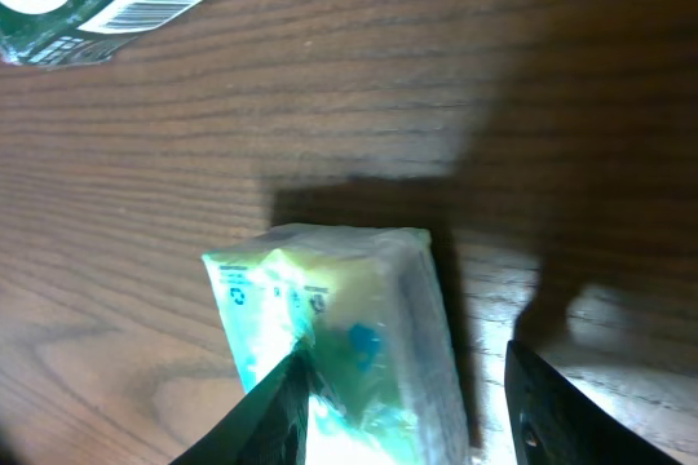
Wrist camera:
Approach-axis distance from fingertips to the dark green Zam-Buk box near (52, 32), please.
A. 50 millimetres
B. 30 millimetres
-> B. 30 millimetres
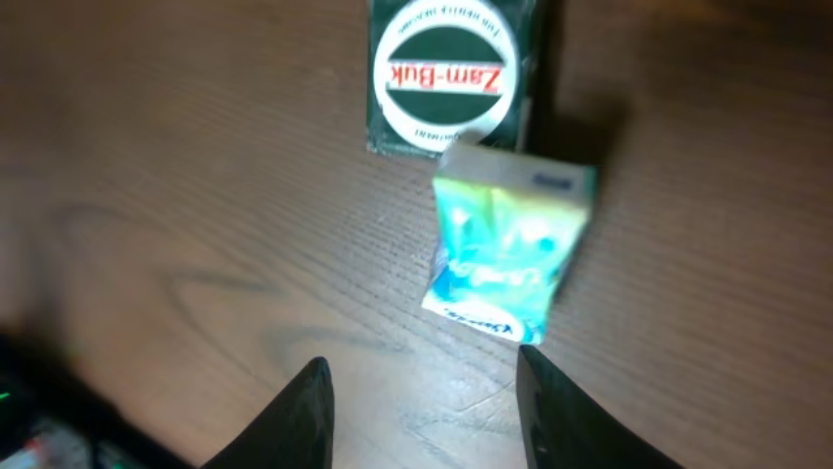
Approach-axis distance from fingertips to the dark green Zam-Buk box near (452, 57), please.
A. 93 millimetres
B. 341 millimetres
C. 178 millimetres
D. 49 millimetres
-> A. 93 millimetres
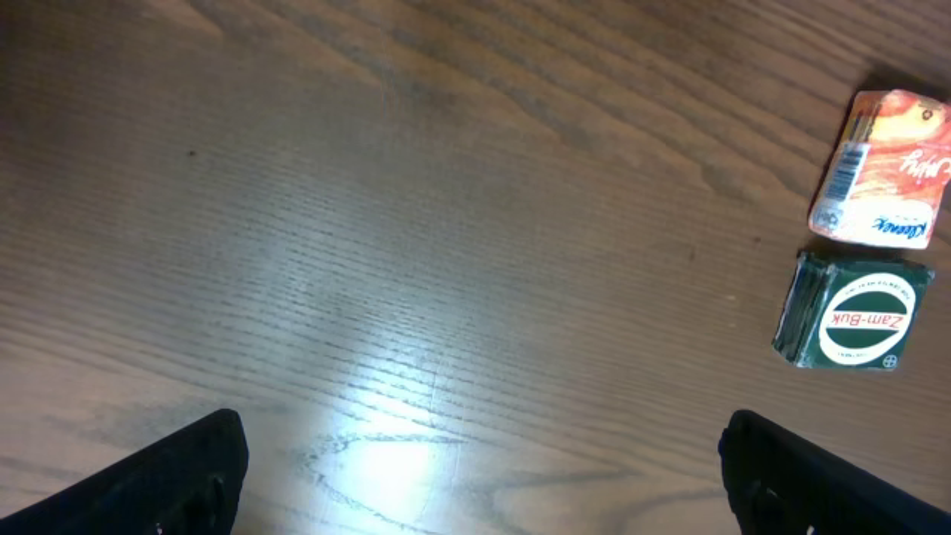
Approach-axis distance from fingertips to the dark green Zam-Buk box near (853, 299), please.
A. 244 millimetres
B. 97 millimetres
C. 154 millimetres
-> C. 154 millimetres
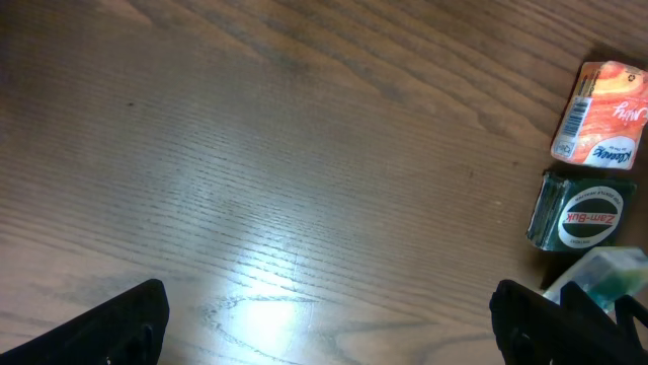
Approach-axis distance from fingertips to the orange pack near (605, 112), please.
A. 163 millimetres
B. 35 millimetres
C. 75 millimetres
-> A. 163 millimetres
